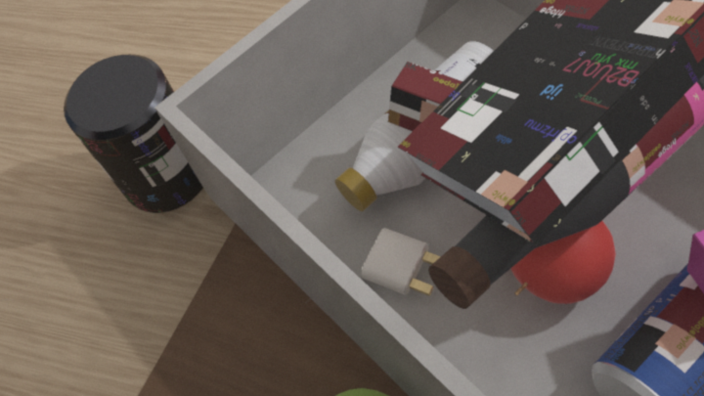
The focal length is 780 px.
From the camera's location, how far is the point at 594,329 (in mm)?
511

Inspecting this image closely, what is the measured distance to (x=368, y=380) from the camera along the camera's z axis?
20.37 inches

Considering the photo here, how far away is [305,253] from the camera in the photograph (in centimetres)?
44.1

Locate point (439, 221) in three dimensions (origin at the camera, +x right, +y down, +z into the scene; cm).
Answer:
(6.3, 1.7, 56.7)

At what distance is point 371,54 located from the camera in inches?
24.64

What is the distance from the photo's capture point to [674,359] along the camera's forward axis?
429 millimetres

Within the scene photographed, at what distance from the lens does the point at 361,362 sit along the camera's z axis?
20.64 inches

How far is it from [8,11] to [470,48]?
0.468 m

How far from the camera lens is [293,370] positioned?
1.734 feet

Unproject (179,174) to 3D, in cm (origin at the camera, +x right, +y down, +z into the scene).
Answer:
(-12.8, -1.7, 57.8)

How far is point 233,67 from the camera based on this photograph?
52.2 centimetres

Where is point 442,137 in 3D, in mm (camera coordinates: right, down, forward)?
(53, -36, 460)

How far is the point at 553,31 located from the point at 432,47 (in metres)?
0.195

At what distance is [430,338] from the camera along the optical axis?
524 mm

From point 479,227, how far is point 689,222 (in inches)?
7.49
